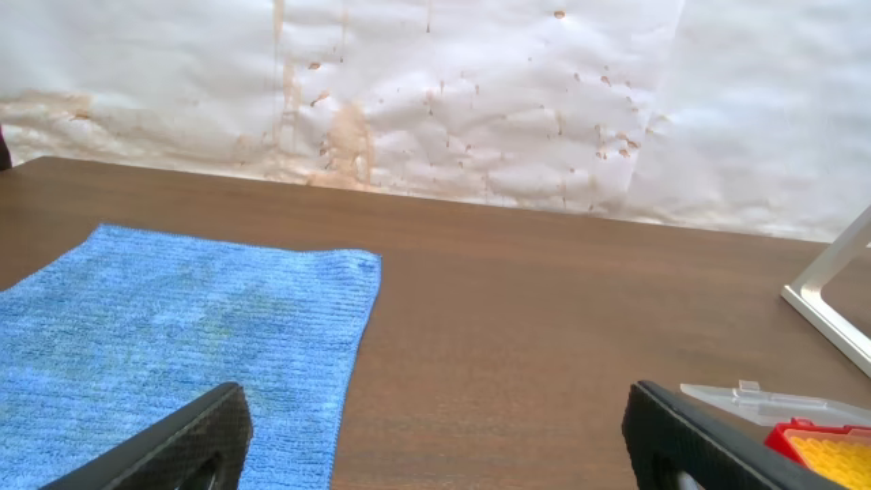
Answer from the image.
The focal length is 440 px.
Input: Report the distance the blue woven cloth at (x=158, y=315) lies ahead of the fingertips along the gripper's heading. Reply in plain English.
Output: The forward offset of the blue woven cloth from the gripper's fingertips along the gripper's pointing direction is 205 mm.
Input: For the blue woven cloth, what's the left/right correction for the gripper? Reply in plain English.
Output: To be in line with the blue woven cloth, the fingertips should slide 229 mm left.
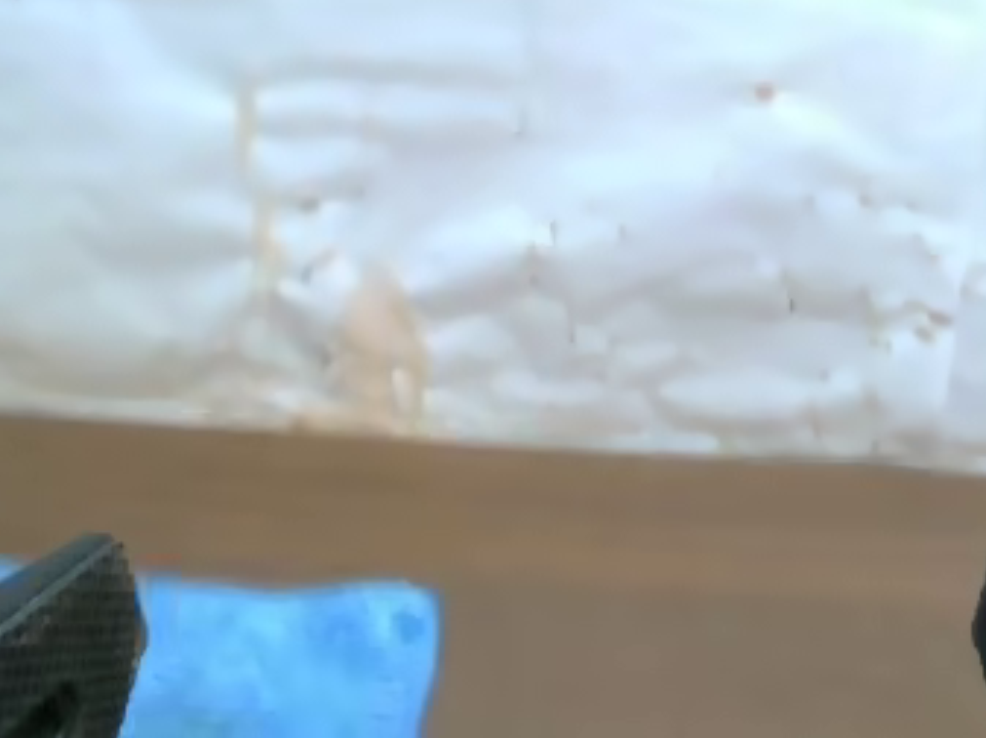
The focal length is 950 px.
Input: Report the distance the cloth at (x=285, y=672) lies ahead of the fingertips along the gripper's heading. Reply in plain English.
Output: The forward offset of the cloth from the gripper's fingertips along the gripper's pointing direction is 217 mm.
Input: For the cloth, what's the left/right correction for the gripper? Reply in plain English.
Output: To be in line with the cloth, the fingertips should slide 128 mm left.
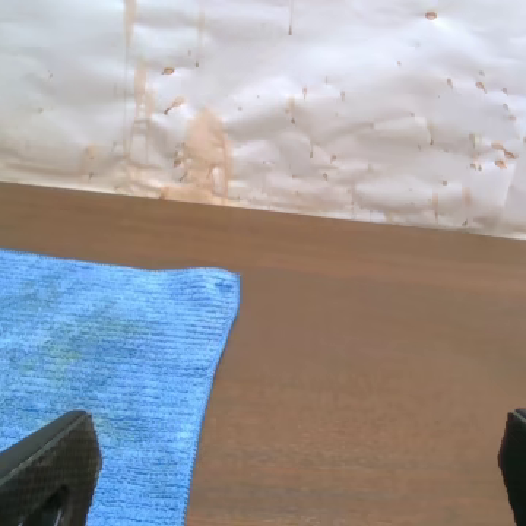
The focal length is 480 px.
Input: Report the distance the blue woven cloth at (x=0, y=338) lies ahead of the fingertips along the gripper's heading. Reply in plain English.
Output: The forward offset of the blue woven cloth from the gripper's fingertips along the gripper's pointing direction is 206 mm.
Input: For the blue woven cloth, what's the left/right correction for the gripper? Reply in plain English.
Output: To be in line with the blue woven cloth, the fingertips should slide 229 mm left.
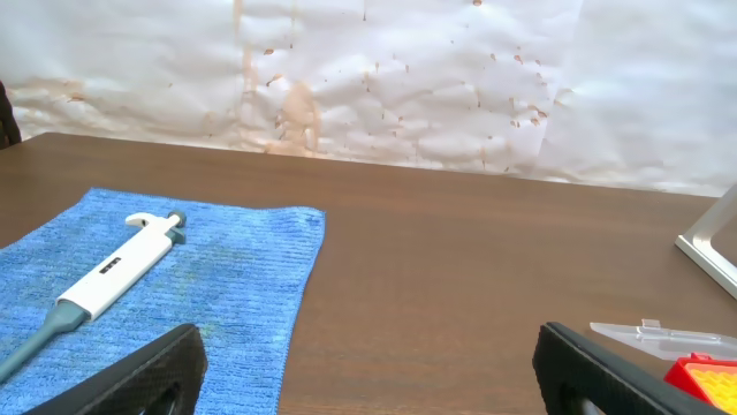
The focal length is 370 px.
Input: Report the distance the cloth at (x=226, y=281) lies ahead of the fingertips along the gripper's heading. Reply in plain English.
Output: The forward offset of the cloth from the gripper's fingertips along the gripper's pointing direction is 199 mm.
Input: For the cloth, what's the left/right correction for the gripper? Reply in plain English.
Output: To be in line with the cloth, the fingertips should slide 137 mm left.
